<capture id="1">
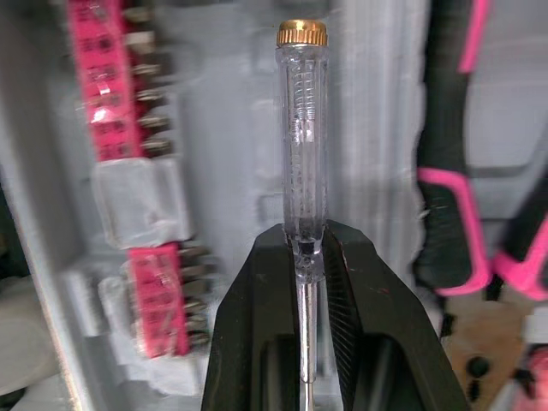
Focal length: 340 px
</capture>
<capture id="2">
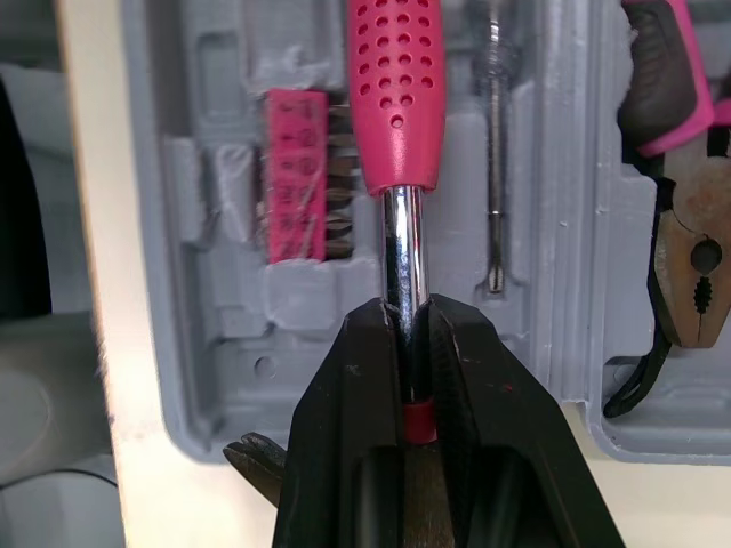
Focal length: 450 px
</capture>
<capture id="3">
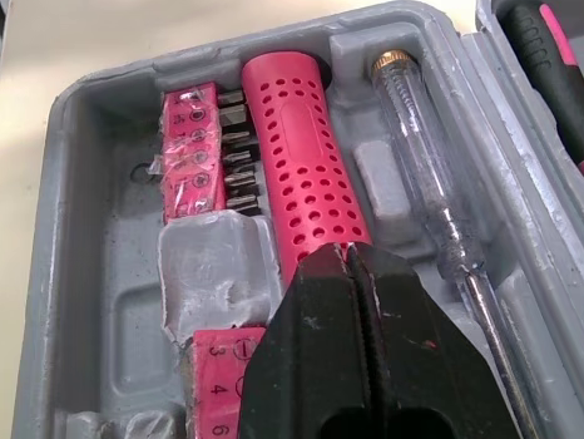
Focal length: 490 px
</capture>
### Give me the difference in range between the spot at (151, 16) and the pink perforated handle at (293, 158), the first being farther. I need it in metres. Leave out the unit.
0.063

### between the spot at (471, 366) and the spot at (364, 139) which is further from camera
spot at (364, 139)

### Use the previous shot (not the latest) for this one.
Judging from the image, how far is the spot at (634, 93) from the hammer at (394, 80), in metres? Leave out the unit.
0.071

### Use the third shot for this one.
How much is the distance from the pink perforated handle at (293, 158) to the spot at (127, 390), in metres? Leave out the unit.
0.068

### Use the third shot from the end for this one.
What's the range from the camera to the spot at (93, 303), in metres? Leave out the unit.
0.134

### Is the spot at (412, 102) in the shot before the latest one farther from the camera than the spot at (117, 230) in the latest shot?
Nope

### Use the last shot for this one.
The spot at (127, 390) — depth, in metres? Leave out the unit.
0.114

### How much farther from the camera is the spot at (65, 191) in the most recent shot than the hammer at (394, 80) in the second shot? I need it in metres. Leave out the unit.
0.036

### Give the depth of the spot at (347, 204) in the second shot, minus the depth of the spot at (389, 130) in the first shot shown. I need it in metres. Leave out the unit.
0.037

